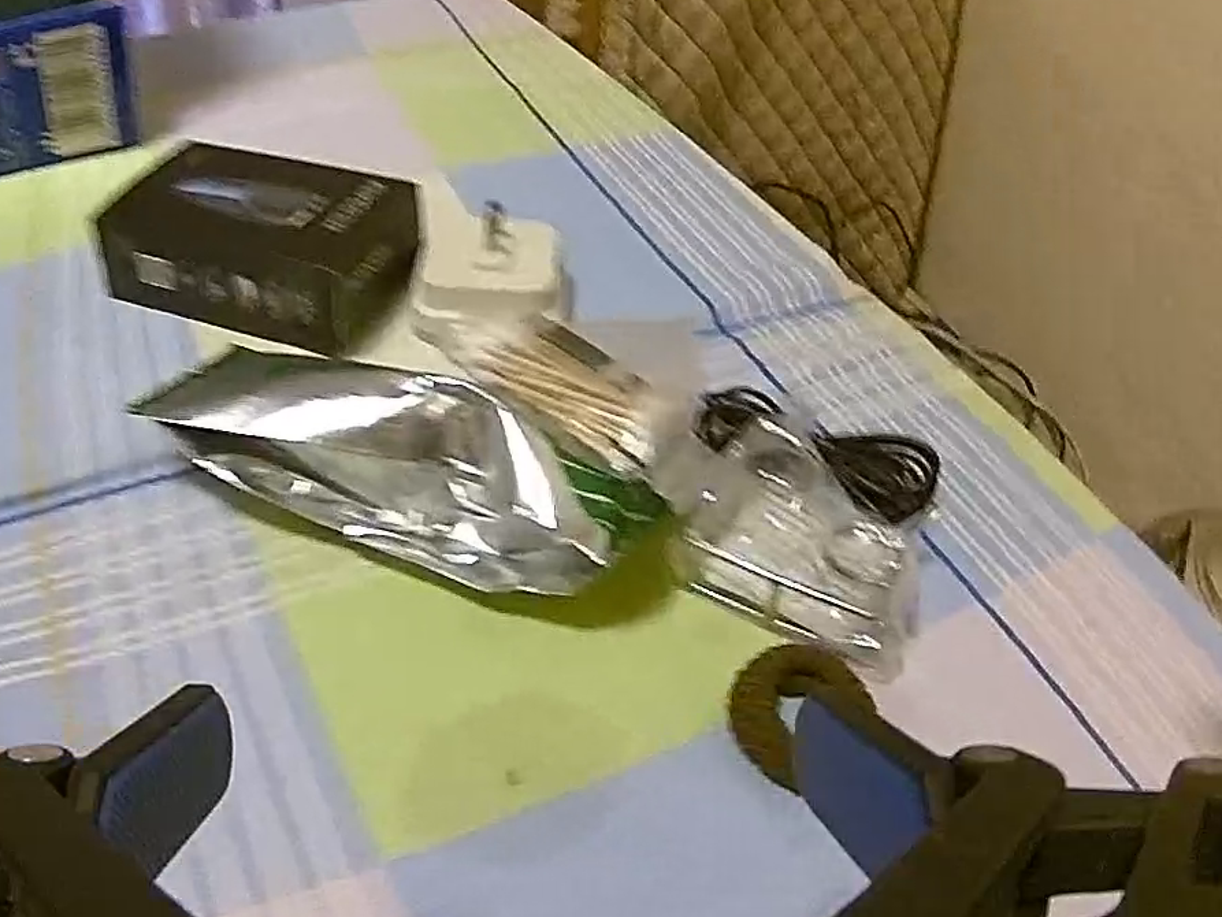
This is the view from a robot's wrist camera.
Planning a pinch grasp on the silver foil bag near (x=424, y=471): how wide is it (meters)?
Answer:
0.060
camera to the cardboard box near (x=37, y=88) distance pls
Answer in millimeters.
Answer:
491
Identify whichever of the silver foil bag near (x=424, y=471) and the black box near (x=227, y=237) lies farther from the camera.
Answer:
black box
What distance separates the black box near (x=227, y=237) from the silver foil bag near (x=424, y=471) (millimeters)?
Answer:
144
